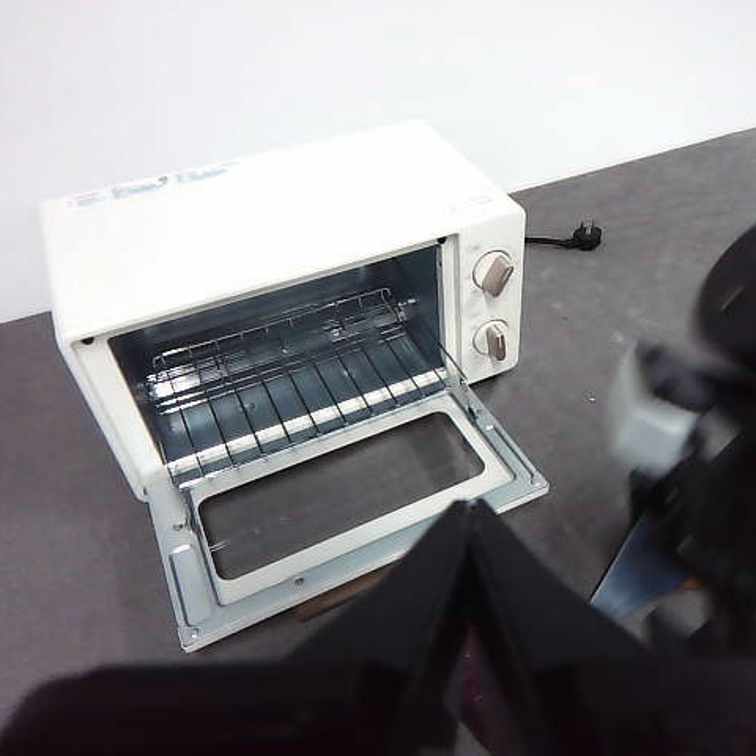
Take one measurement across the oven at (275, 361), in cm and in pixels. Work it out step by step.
Actual size ≈ 35.7 cm
Edge pixels: (103, 432), (521, 261)
Size in the image = √((521 − 103)² + (432 − 261)²) = 452 px
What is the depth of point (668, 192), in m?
1.013
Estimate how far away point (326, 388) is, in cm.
67.0
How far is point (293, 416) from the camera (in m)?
0.646
